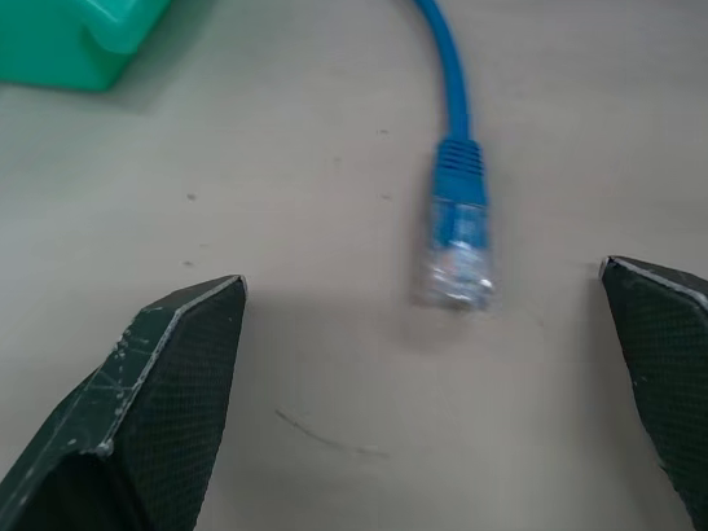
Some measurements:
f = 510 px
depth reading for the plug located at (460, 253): 9.6cm.
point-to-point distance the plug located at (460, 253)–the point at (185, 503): 6.1cm.
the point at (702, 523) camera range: 6.8cm.
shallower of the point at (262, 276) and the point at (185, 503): The point at (185, 503).
